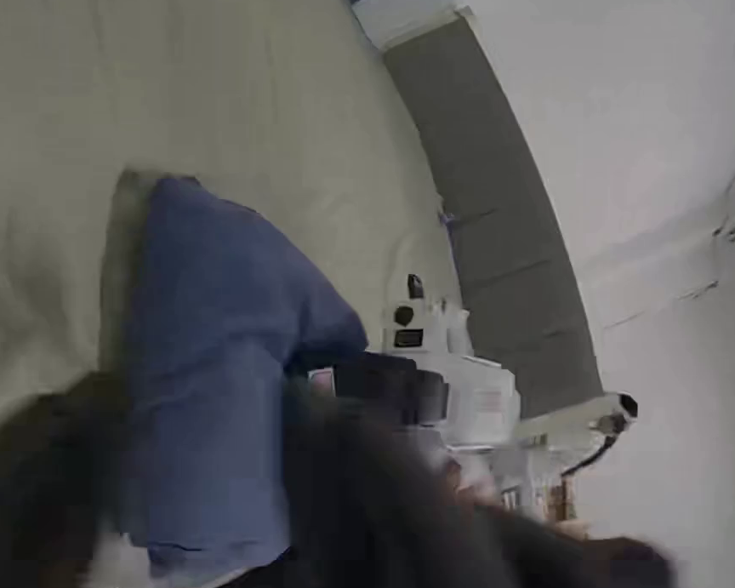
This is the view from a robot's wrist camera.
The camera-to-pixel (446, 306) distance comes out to 102.4 cm.
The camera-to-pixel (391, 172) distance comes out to 86.8 cm.
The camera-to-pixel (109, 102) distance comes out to 18.8 cm.
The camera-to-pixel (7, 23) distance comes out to 13.0 cm.
